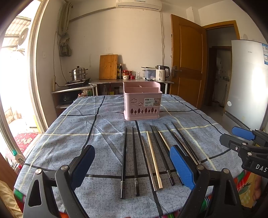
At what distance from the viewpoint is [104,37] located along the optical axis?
132.4 cm

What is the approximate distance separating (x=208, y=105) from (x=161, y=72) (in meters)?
2.526

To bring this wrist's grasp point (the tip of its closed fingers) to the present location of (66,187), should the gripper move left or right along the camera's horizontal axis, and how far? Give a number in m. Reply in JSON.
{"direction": "left", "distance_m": 0.043}

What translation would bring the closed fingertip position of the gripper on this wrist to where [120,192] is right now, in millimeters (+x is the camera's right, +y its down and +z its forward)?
(-22, 103, 22)

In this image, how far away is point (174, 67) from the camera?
1.361 m

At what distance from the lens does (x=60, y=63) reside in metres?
1.235

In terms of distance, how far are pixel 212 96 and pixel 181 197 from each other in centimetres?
357.8

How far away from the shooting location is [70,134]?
306mm

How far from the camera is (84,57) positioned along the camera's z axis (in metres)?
1.436

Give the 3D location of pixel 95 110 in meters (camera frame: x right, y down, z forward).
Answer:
(-0.180, -0.034, 0.475)

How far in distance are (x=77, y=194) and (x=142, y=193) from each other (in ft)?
0.415

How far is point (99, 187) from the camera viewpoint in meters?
0.157

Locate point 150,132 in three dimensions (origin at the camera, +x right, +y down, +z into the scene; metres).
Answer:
(0.059, 0.050, 0.329)

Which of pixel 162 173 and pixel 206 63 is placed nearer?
pixel 162 173

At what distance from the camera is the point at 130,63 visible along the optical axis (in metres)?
1.608

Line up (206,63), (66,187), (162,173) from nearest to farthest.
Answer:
(66,187), (162,173), (206,63)

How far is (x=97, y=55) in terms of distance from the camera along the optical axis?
146.3 centimetres

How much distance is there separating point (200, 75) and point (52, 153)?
2087 mm

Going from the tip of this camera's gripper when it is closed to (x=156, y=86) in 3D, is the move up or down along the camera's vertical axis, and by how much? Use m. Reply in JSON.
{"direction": "up", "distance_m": 0.170}

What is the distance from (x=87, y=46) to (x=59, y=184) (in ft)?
6.465

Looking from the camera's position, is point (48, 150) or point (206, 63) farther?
point (206, 63)

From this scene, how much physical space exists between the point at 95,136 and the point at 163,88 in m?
1.526

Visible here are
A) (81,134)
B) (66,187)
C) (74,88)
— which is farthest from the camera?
(74,88)

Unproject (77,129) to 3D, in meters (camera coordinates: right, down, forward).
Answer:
(-0.202, 0.044, 0.333)

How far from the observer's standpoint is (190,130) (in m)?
0.332

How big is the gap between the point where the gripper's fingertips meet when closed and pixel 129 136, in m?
0.185

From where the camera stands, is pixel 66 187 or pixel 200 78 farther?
pixel 200 78
